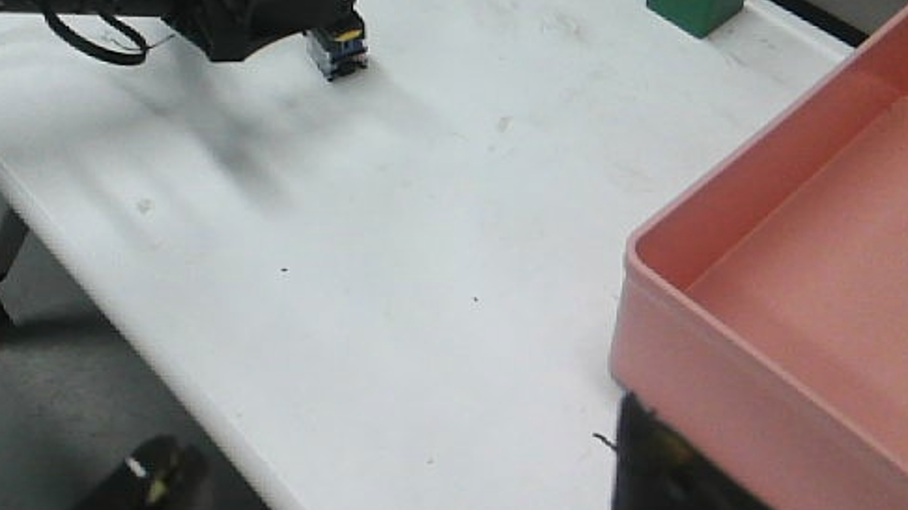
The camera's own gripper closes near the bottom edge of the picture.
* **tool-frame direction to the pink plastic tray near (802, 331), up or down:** down
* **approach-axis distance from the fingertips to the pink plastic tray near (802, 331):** 33.7cm
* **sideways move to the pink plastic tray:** right 20.8cm
